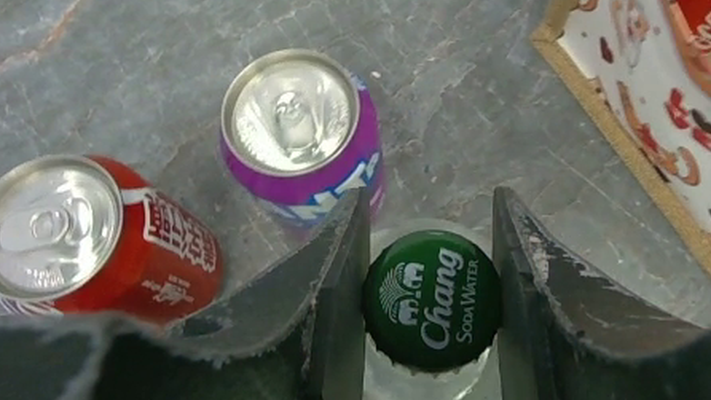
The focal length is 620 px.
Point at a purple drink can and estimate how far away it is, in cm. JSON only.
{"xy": [300, 134], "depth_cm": 24.0}
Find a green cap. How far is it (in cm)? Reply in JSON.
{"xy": [431, 290], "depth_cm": 11.6}
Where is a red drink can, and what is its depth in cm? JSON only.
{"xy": [70, 233], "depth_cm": 22.2}
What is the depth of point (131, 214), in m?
0.231
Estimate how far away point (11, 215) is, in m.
0.224
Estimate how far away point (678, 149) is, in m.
0.289
